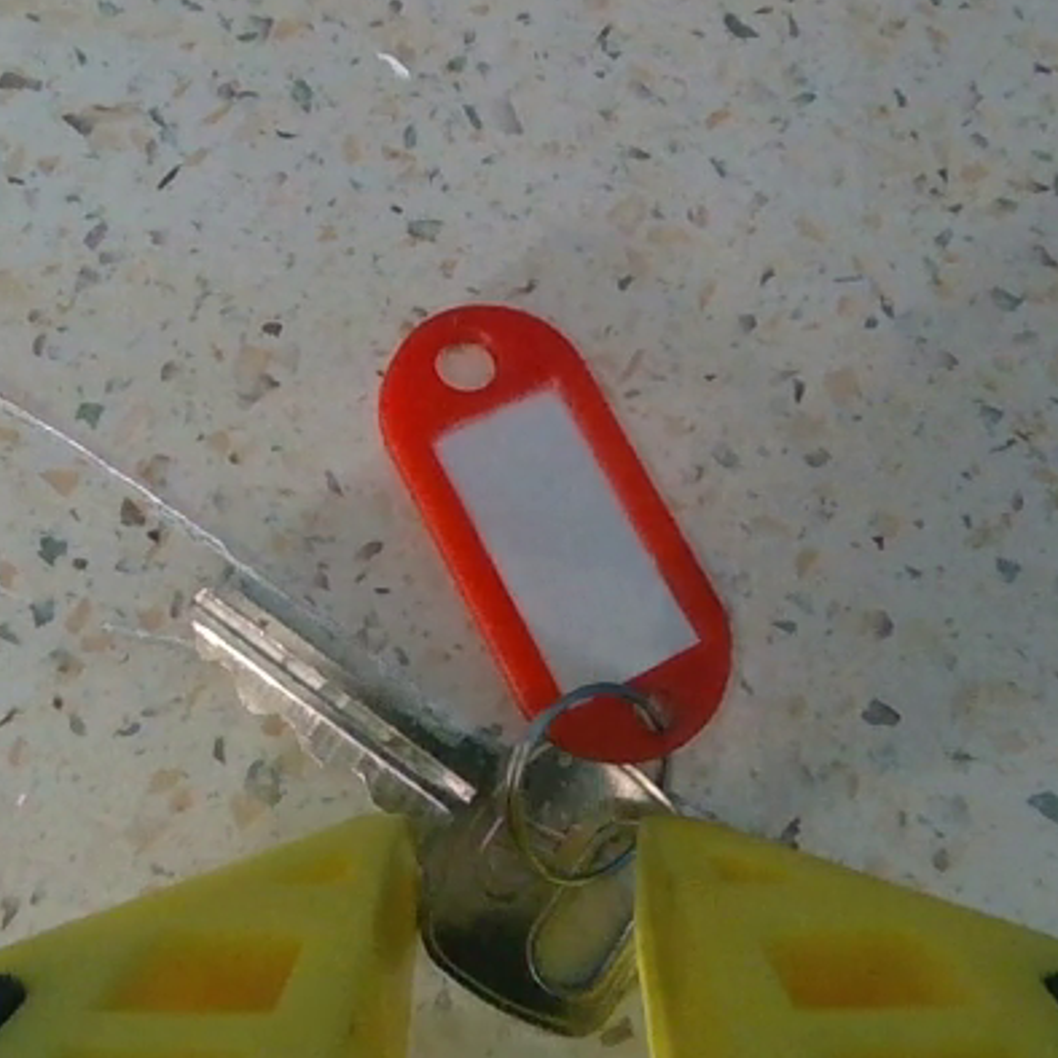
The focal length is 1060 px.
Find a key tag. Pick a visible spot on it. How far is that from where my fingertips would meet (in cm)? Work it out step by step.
Where the fingertips would meet: pixel (527, 868), depth ≈ 9.3 cm
Key tag: pixel (575, 573), depth ≈ 10.4 cm
Ahead = object depth - fingertip depth = 10.4 - 9.3 = 1.1 cm
Right of the fingertips ≈ 0.5 cm
Down from the fingertips ≈ -2.5 cm
Distance = √(ahead² + right² + down²) = √(1.1² + 0.5² + (-2.5)²) = 2.8 cm
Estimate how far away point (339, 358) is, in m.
0.109
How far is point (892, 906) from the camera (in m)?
0.071
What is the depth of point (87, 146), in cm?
11.3
